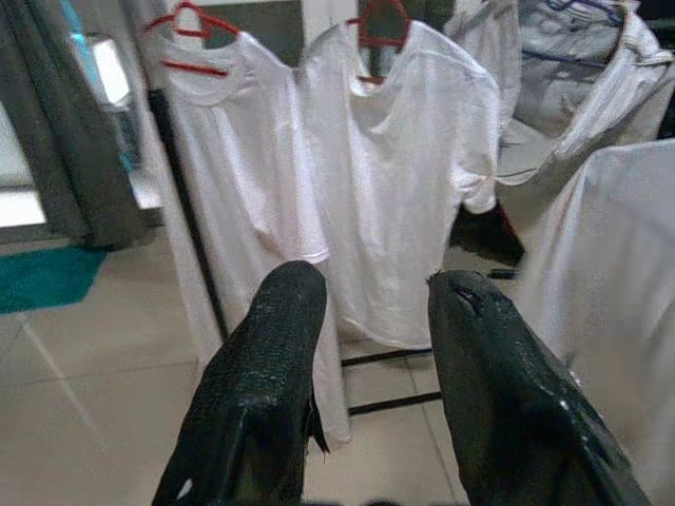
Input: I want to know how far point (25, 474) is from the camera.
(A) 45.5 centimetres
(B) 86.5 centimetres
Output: (B) 86.5 centimetres
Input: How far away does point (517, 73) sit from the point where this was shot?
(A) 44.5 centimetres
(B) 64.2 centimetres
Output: (B) 64.2 centimetres
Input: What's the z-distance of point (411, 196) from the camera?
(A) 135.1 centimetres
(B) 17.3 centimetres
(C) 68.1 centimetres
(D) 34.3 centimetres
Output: (C) 68.1 centimetres
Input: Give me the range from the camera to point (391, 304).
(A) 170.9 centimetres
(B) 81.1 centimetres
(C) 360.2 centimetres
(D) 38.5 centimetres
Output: (B) 81.1 centimetres
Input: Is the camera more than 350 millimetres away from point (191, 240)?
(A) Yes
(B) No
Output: (A) Yes
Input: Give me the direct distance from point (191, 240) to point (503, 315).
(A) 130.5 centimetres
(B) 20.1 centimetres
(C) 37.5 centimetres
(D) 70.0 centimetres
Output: (D) 70.0 centimetres
